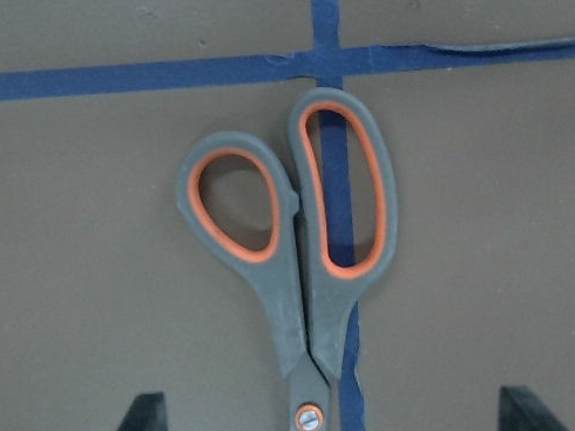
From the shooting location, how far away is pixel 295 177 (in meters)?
0.207

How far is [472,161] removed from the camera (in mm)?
206

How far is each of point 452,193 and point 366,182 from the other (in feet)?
0.108

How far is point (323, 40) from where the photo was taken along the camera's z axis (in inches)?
7.91

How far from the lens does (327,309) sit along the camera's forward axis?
203 millimetres

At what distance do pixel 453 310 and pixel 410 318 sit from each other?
1.7cm

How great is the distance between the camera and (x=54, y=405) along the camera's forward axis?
0.217 metres

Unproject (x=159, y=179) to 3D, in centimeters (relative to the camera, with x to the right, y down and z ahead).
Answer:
(-4.9, -1.4, 20.6)

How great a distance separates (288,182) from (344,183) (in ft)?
0.071

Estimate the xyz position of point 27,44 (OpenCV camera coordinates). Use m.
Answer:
(-0.096, -0.063, 0.200)

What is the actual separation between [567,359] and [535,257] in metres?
0.043

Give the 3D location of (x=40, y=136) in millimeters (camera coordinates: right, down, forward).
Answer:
(-93, -30, 204)

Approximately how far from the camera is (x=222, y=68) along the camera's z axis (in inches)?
7.94

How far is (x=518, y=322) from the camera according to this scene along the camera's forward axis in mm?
213

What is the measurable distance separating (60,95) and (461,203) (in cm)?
15.6

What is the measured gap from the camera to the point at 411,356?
21.4 centimetres

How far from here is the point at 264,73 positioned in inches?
7.95

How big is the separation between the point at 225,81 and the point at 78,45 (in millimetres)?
56
